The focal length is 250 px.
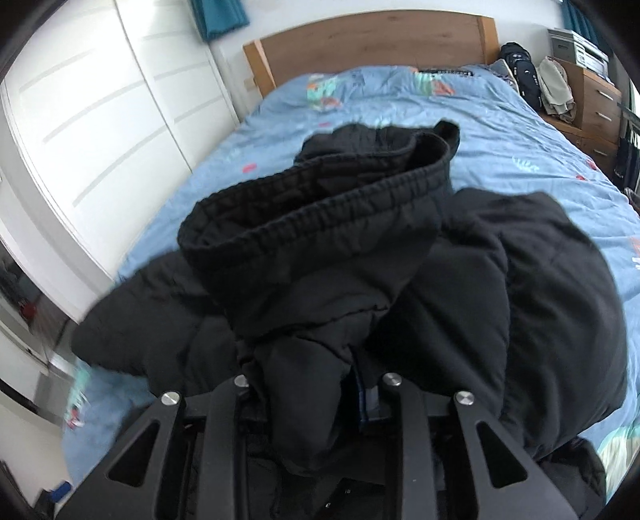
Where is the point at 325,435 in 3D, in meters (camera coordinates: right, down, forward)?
(0.003, 0.054, 0.067)

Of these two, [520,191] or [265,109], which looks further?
[265,109]

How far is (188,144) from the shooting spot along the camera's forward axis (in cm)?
107.5

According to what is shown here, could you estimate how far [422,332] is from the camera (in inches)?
4.09

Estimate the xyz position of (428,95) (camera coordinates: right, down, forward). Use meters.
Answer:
(0.478, -0.747, 0.781)

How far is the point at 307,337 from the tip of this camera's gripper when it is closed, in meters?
0.05

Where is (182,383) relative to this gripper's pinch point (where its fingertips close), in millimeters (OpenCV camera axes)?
(-140, 81, 78)

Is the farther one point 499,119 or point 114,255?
point 114,255

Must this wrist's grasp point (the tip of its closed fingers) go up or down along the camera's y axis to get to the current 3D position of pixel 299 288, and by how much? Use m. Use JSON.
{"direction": "up", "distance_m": 0.030}

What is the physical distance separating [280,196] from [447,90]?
1160 millimetres

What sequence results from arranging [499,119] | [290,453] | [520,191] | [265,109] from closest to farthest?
[290,453] → [520,191] → [499,119] → [265,109]

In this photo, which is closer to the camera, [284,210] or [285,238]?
[285,238]

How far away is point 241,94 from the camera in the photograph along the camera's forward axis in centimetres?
137.7

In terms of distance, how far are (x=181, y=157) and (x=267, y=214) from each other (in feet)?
4.24

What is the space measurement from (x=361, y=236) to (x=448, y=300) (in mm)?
63

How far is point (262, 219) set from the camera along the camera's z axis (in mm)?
94

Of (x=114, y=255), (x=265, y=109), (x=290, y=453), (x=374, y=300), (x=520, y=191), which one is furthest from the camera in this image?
(x=265, y=109)

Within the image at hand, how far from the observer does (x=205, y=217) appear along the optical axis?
89mm

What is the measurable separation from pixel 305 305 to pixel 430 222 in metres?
0.05

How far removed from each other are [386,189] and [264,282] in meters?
0.05

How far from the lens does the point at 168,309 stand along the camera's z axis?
274mm

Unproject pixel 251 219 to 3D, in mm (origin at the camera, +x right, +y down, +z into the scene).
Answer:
(-26, -20, 93)

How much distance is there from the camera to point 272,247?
73 mm

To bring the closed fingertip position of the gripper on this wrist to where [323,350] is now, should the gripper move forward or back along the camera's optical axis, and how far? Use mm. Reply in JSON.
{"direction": "back", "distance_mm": 51}

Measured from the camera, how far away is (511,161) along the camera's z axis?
0.38 metres

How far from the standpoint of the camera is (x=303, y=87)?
1.01m

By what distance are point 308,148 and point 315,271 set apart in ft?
1.16
